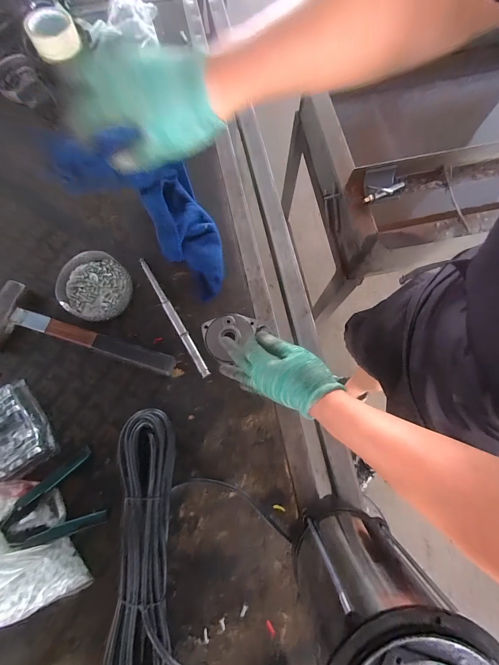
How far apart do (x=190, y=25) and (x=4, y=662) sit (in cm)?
128.4

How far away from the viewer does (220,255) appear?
53.0 centimetres

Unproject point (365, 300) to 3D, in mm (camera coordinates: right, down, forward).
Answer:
(523, -143, 1319)

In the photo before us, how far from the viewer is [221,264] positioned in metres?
0.526

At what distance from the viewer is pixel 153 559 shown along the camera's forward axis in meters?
0.402

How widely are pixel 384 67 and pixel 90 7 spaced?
3.120 ft

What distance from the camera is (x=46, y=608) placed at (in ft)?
1.390

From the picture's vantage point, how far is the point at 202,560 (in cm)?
44.2

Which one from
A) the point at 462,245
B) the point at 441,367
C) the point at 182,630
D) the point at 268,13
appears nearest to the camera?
the point at 268,13

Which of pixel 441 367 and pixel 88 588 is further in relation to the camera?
pixel 88 588

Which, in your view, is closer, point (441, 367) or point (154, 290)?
point (441, 367)

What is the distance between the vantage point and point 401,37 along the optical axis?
0.260 m

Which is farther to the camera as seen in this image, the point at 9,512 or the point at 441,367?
the point at 9,512

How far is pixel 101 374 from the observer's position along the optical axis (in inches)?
19.95

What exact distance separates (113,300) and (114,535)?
0.378 meters

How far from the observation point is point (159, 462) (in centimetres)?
43.7

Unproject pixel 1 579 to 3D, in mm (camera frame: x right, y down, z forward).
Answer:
(-327, 326, 385)

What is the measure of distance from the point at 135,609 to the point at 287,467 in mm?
267

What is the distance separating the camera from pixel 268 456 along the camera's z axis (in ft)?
1.535

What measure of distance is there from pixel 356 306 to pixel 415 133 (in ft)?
2.269

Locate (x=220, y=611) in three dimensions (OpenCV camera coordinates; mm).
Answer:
(-42, 402, 421)

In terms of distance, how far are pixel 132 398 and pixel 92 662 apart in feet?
1.220

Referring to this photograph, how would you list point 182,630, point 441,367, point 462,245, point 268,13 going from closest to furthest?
1. point 268,13
2. point 441,367
3. point 182,630
4. point 462,245
